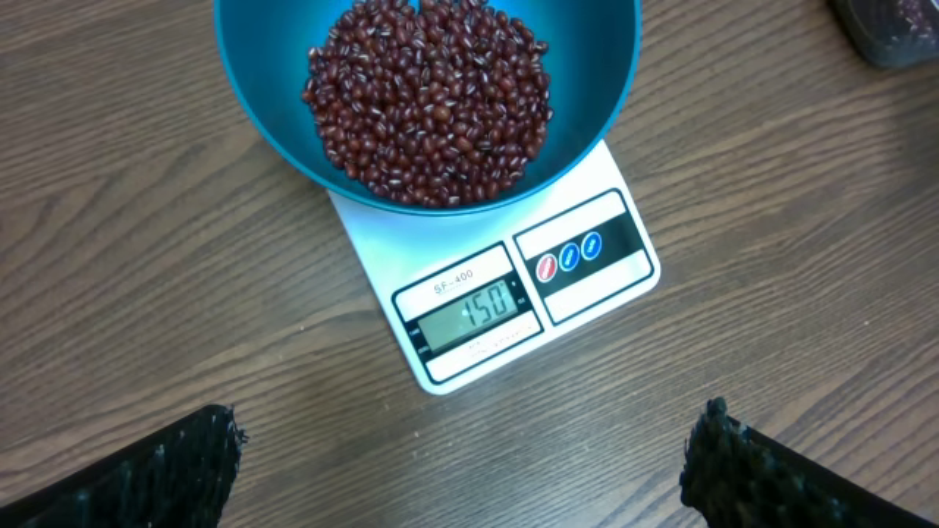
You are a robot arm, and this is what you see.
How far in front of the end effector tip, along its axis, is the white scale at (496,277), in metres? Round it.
0.16 metres.
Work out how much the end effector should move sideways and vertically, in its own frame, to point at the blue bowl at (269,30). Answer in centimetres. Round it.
9 centimetres to the left, 7 centimetres up.
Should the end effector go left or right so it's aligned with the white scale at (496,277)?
Right.
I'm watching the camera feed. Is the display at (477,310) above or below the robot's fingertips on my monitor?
Above.
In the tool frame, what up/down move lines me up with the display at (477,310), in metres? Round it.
0.06 metres down.
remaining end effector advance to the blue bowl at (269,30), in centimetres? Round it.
16 centimetres.
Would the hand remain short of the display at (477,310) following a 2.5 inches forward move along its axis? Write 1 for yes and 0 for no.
1
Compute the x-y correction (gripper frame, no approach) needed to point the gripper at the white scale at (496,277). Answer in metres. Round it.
0.01 metres to the right, 0.05 metres down.
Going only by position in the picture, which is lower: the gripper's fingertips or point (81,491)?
Point (81,491).
